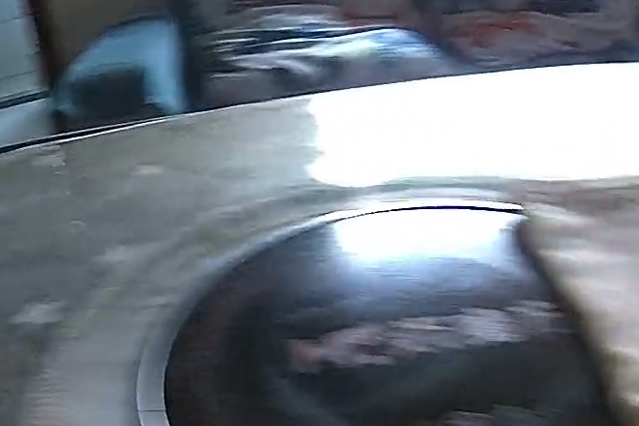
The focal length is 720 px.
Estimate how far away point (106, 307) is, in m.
0.347
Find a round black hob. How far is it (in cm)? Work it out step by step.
Position in the image: (399, 343)
Endpoints: (144, 358), (580, 337)
Size in the image = sqrt((580 - 144)**2 + (358 - 337)**2) = 437 px
Real size ~ 18.3 cm
Distance = focal length * real size / size in the image = 720 * 18.3 / 437 = 30.2 cm
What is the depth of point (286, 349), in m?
0.300
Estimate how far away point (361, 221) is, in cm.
38.1
